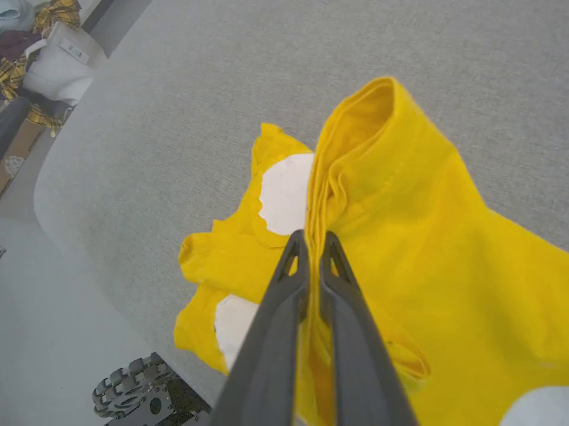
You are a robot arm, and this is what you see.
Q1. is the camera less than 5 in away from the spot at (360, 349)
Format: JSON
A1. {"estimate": true}

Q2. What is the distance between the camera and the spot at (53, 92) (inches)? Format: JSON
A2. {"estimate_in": 54.2}

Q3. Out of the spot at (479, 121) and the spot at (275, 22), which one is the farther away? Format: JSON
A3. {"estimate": "spot at (275, 22)"}

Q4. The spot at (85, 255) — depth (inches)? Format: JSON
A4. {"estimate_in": 14.2}

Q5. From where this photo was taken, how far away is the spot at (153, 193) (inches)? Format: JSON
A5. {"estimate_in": 12.6}

